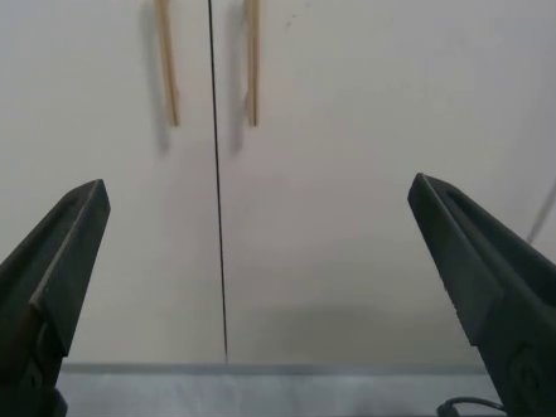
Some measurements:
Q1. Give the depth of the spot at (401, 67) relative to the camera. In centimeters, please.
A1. 41.7 cm

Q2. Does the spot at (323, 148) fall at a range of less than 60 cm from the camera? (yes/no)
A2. yes

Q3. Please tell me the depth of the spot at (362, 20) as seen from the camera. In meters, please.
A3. 0.385 m

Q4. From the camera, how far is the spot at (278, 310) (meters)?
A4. 0.629 m

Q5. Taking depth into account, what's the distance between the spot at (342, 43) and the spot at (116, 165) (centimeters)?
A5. 27.3 cm

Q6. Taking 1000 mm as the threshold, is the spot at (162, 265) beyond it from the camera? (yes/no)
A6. no

